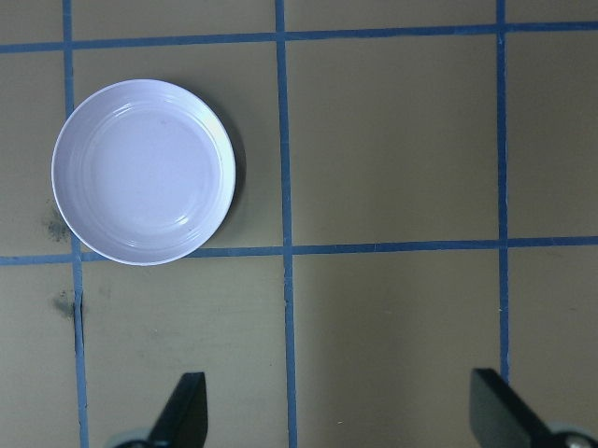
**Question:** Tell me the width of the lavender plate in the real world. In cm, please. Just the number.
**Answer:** 19.8

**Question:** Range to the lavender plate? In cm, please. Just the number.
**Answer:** 48.4

